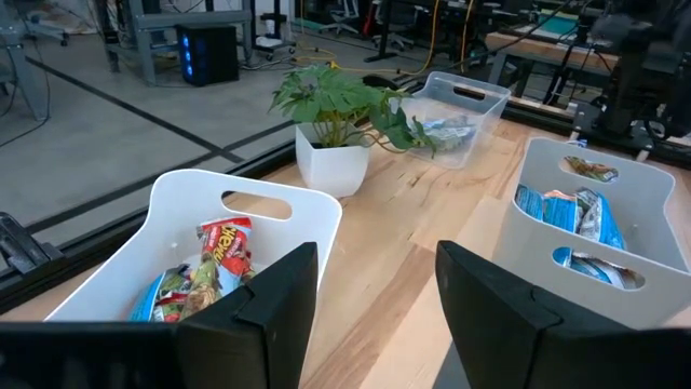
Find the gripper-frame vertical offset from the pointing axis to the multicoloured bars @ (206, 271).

65 mm down

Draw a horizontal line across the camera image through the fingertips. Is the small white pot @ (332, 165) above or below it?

above

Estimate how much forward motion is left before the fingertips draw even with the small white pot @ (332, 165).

261 mm

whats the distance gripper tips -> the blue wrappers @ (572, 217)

300 mm

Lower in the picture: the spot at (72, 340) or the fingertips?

the spot at (72, 340)

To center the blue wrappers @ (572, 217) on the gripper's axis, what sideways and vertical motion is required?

202 mm to the right, then 75 mm down

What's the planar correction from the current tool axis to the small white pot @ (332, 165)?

28 mm to the left, then 38 mm down

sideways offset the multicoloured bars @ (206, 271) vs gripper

101 mm to the left

